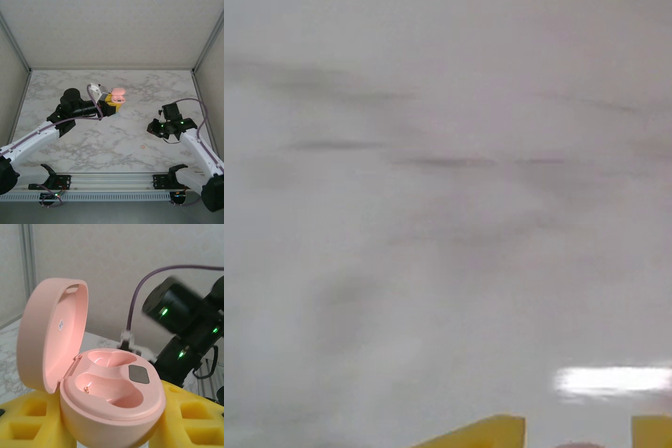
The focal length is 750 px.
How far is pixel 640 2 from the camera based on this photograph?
0.183 m

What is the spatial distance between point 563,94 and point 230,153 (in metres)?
0.148

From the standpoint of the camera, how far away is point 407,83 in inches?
9.32

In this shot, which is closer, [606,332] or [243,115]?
[606,332]

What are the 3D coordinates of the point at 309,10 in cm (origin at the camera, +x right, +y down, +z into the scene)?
(-4.6, -7.2, 25.5)

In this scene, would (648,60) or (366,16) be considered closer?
(648,60)

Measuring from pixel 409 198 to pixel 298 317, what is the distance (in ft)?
0.259

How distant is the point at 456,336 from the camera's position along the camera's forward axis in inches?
9.91

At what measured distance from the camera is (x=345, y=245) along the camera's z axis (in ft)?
0.895

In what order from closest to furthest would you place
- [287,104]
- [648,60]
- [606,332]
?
1. [648,60]
2. [606,332]
3. [287,104]

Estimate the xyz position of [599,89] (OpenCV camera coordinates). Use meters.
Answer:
(0.041, -0.037, 0.197)

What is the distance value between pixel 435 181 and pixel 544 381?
0.234ft

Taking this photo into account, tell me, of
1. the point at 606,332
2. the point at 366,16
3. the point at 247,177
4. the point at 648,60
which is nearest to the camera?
the point at 648,60

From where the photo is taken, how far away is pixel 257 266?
0.306 metres

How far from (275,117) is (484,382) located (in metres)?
0.120

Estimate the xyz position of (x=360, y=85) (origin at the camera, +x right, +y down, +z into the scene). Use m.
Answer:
(-0.028, -0.046, 0.249)

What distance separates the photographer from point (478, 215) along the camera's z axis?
23.3 centimetres

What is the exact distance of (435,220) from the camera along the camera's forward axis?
244 millimetres

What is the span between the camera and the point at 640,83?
18.9cm

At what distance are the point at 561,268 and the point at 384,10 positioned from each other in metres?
0.098

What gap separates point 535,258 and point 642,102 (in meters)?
0.060

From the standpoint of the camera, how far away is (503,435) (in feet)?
0.278

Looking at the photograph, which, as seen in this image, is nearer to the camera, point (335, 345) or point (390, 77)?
point (390, 77)
